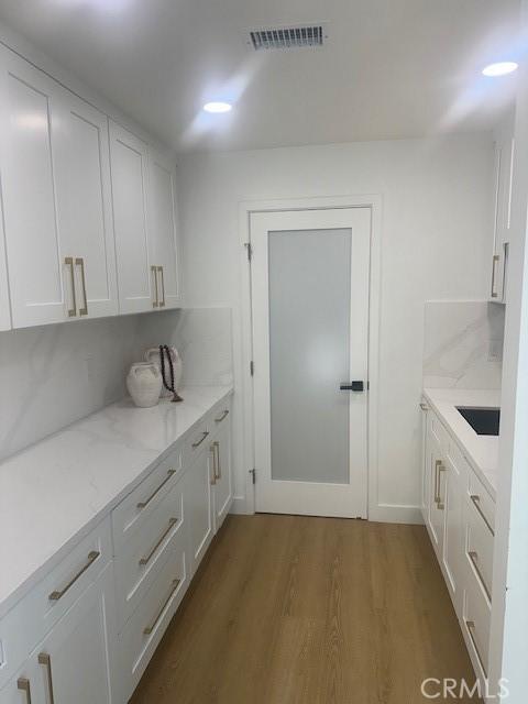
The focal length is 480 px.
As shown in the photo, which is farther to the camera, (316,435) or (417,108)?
(316,435)

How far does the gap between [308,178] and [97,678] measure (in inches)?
107

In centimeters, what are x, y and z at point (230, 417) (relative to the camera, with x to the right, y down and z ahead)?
(-23, 44, 328)

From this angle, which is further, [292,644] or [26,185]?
[292,644]

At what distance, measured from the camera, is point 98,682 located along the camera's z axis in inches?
58.6

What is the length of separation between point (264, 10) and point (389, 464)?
2.58 meters

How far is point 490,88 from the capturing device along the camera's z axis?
2139 millimetres

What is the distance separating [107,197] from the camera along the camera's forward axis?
2201 millimetres

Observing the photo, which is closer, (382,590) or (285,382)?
(382,590)

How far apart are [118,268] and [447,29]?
5.34 ft

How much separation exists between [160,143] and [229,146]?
1.40 feet

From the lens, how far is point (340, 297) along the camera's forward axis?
310 centimetres

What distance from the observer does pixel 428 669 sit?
2000 millimetres

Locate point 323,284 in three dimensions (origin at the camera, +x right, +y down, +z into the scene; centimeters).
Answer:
(38, -43, 310)

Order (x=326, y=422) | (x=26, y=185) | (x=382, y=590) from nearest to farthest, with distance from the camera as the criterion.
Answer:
(x=26, y=185) < (x=382, y=590) < (x=326, y=422)

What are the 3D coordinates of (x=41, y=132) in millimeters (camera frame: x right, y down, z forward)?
(-791, -779, 1719)

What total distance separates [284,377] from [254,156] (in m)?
1.43

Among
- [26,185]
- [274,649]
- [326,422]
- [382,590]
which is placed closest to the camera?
[26,185]

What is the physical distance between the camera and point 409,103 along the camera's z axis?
232cm

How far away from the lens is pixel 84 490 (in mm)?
1623

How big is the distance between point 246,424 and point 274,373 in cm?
40

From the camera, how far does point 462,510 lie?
2035mm

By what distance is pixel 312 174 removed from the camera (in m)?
3.02
